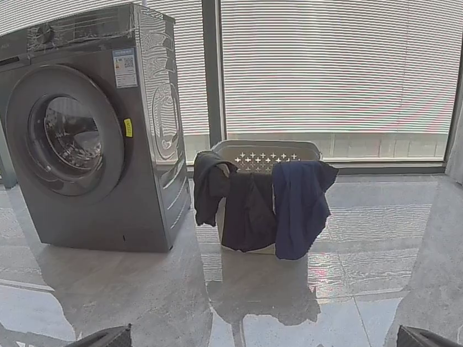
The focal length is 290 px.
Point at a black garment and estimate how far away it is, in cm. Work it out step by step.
Location: (250, 225)
Opposite edges: (225, 209), (274, 215)
Span in pixels = sqrt((274 - 225)**2 + (215 - 209)**2) = 49 px
Physical span ~ 15.9 cm
Distance from the camera = focal length * physical span / span in pixels = 290 * 15.9 / 49 = 94.1 cm
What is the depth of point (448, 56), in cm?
145.9
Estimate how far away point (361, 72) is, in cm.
151.4
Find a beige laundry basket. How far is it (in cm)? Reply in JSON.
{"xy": [254, 157], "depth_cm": 113.1}
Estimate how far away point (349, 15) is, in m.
1.374
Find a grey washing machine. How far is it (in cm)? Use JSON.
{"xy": [84, 86], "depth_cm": 73.4}
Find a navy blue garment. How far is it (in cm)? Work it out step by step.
Location: (302, 210)
Opposite edges: (305, 161), (305, 254)
Span in pixels = 254 - 161 = 93 px
Physical span ~ 28.7 cm
Distance from the camera = focal length * physical span / span in pixels = 290 * 28.7 / 93 = 89.5 cm
